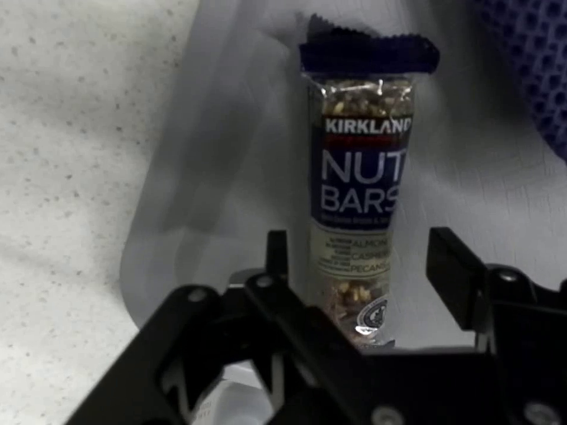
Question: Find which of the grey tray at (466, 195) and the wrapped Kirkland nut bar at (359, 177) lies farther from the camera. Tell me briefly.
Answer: the grey tray

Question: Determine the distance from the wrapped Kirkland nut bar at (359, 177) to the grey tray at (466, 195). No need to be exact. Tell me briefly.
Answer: About 6 cm apart.

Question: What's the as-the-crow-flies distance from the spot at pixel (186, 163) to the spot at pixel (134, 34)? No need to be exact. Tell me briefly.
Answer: Straight line: 5 cm.

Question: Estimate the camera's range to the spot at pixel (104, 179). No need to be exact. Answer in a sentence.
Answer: The depth is 18 cm.

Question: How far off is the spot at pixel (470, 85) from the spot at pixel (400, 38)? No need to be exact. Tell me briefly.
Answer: 4 cm

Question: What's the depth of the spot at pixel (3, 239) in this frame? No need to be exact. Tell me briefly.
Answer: 19 cm.

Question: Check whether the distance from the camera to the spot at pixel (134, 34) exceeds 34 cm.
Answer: no

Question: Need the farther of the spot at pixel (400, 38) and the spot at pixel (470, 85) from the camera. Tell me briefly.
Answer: the spot at pixel (470, 85)

